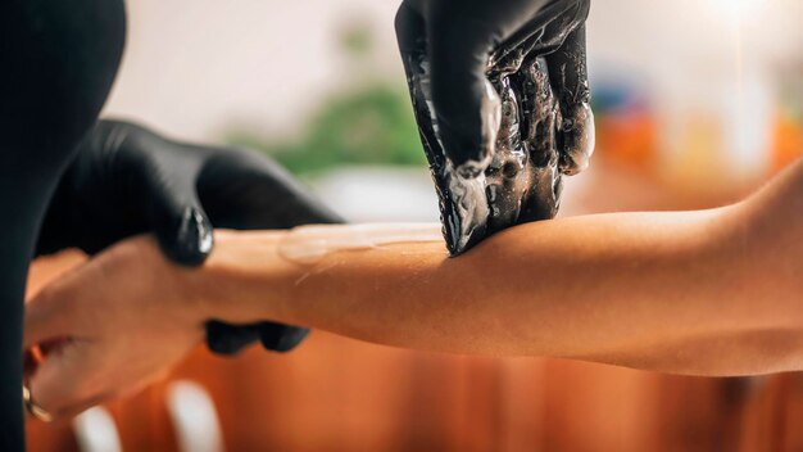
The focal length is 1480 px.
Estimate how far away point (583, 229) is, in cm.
68.0
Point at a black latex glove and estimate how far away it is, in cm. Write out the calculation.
Pixel: (176, 206)
Edge pixels: (66, 172), (340, 221)
Size in the image = sqrt((340 - 66)^2 + (221 - 172)^2) = 278 px
Actual size: about 17.1 cm
Distance from the camera = focal length * actual size / size in the image = 1480 * 17.1 / 278 = 91.0 cm
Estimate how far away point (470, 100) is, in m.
0.646
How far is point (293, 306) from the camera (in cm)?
78.5
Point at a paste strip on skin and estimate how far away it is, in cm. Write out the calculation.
Pixel: (352, 239)
Edge pixels: (278, 247), (440, 230)
Size in the image = sqrt((440 - 278)^2 + (247 - 230)^2) = 163 px
Actual size: about 8.6 cm
Distance from the camera = focal length * actual size / size in the image = 1480 * 8.6 / 163 = 78.1 cm
